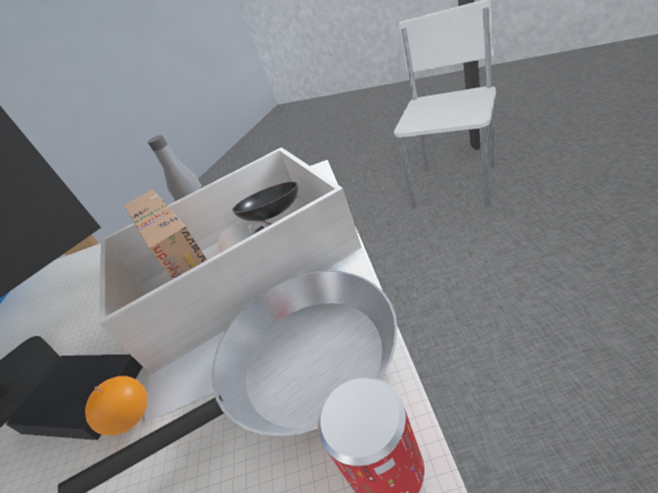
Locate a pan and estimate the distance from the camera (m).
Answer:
[279,364], 0.511 m

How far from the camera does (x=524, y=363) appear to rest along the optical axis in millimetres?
1289

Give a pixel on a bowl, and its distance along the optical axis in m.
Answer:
(265, 198), 0.724 m

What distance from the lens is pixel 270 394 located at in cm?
47.9

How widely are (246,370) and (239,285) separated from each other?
0.124 meters

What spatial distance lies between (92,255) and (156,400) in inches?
22.70

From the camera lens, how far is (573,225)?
169.4 centimetres

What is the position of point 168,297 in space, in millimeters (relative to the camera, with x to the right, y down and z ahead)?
(-221, 70, 530)

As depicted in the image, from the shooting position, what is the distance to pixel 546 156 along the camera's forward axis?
2.142 metres

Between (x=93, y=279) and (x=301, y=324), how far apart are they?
570 millimetres

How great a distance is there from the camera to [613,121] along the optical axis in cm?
220.6

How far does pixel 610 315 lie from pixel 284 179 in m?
1.239

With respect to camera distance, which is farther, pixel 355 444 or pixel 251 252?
pixel 251 252

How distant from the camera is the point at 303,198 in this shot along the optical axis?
0.810 metres

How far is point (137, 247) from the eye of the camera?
0.732 m

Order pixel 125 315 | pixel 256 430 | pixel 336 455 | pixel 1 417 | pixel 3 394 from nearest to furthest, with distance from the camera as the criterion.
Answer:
pixel 336 455 → pixel 256 430 → pixel 125 315 → pixel 1 417 → pixel 3 394

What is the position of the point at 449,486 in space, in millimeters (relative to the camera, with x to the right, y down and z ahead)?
(111, 220, 353)

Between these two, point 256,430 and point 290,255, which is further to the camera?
point 290,255

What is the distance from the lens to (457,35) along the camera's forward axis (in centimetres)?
185.3

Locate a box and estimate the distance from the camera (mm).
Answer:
(69, 395), 550 mm

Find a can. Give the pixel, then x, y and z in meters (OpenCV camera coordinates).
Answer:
[371,438], at (0.033, 0.148, 0.297)
